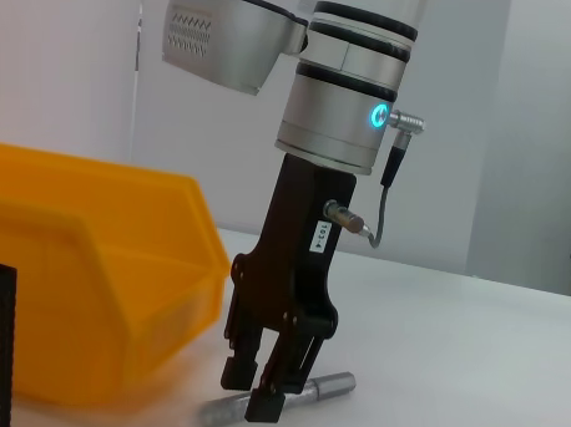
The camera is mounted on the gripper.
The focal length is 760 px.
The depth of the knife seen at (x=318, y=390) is 48 cm.
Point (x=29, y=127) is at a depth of 71 cm.
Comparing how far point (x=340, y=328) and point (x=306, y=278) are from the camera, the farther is point (x=340, y=328).
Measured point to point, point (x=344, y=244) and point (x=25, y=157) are 39 cm apart.
